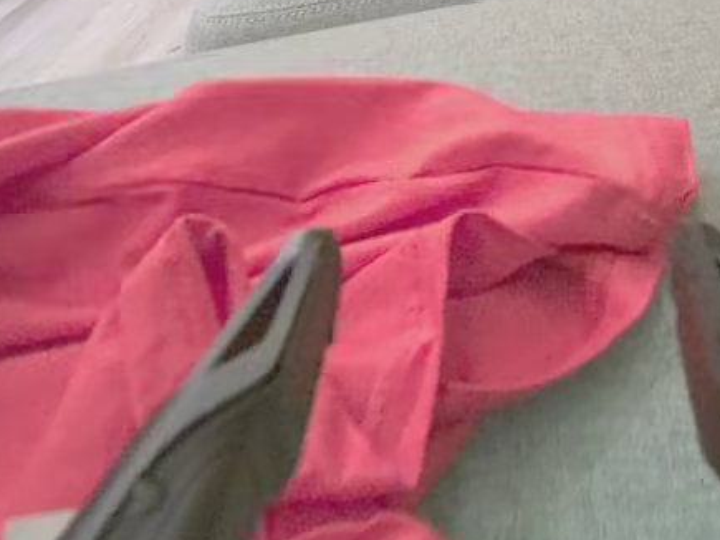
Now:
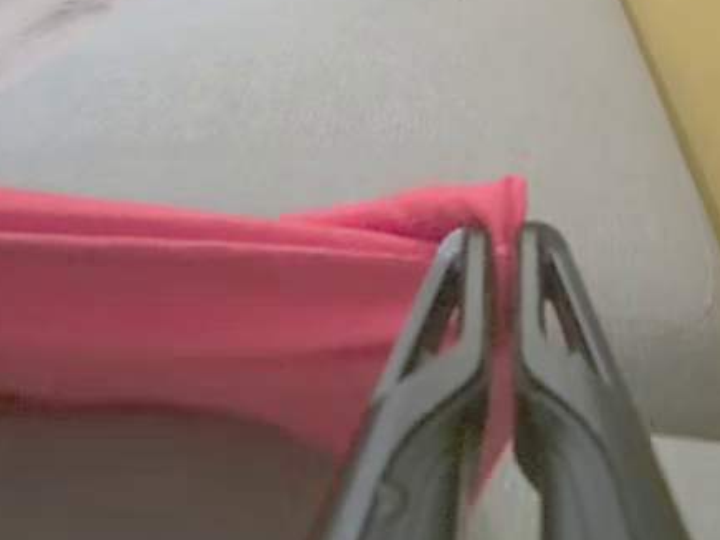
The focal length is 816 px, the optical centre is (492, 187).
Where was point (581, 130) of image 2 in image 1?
out of view
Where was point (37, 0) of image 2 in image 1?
out of view
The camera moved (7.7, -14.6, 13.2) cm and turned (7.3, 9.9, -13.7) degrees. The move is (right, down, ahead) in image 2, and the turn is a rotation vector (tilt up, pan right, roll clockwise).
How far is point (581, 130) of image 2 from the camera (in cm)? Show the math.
In image 1: out of view, so can't triangulate
Depth ≈ 61.3 cm
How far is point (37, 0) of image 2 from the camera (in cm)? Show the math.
In image 1: out of view, so can't triangulate
Depth ≈ 185.9 cm
